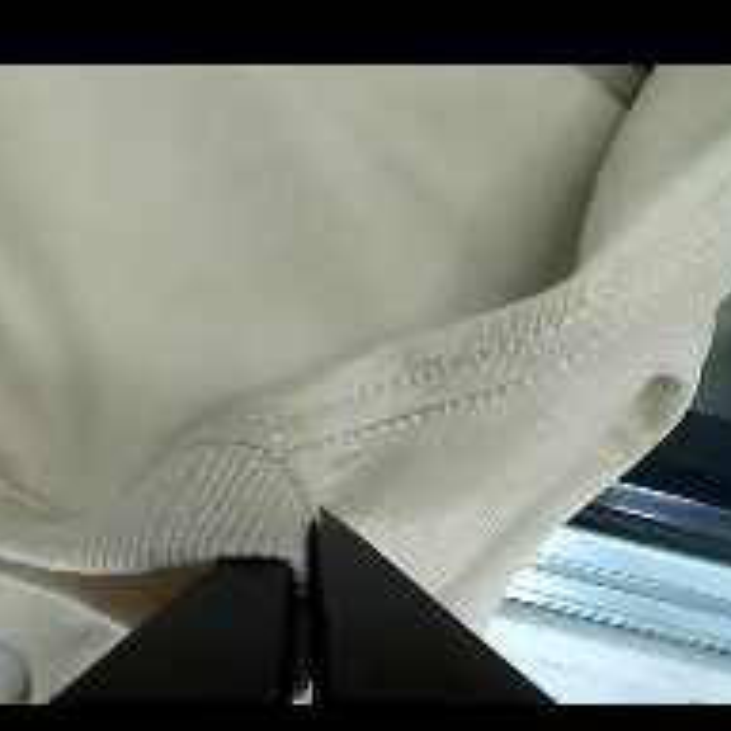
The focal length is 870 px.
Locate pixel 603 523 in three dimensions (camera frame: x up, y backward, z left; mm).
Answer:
(-65, -361, -97)

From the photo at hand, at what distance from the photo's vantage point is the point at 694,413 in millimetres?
344

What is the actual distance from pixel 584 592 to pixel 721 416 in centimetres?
9.1

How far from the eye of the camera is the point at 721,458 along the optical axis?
34.9 centimetres

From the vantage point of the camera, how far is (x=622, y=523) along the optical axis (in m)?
0.361

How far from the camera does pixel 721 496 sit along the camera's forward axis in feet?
1.160

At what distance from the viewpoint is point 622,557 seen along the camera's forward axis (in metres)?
0.365

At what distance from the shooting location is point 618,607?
37.2cm

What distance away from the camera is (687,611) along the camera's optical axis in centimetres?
36.9

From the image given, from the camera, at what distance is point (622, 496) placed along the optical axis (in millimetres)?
357

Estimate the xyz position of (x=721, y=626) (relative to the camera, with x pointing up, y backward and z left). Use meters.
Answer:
(-0.109, -0.369, -0.148)

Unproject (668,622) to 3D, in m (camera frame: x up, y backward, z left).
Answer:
(-0.108, -0.371, -0.127)

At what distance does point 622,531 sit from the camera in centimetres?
36.2
